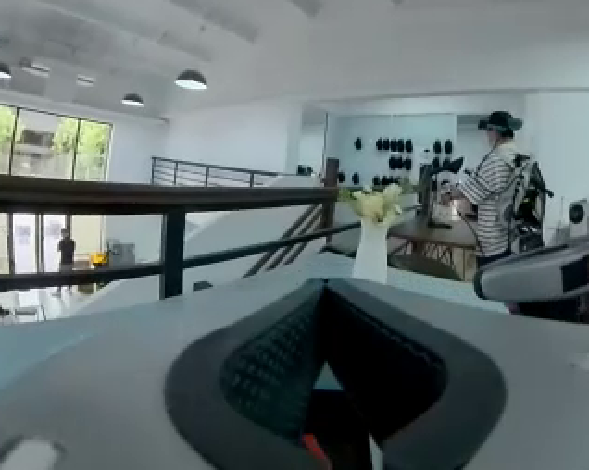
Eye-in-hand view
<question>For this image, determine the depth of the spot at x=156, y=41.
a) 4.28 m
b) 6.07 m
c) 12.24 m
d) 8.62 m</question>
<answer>a) 4.28 m</answer>
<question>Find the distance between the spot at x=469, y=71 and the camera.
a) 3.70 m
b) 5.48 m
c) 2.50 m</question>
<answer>c) 2.50 m</answer>
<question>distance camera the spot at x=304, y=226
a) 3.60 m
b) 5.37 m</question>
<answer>a) 3.60 m</answer>
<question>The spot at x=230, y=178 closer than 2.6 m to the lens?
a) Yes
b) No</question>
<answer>b) No</answer>
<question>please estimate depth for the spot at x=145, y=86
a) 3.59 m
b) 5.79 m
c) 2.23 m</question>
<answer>b) 5.79 m</answer>
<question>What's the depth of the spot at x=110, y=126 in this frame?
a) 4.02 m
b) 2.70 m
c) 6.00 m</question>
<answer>c) 6.00 m</answer>
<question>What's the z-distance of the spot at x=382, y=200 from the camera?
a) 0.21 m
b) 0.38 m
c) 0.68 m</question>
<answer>c) 0.68 m</answer>
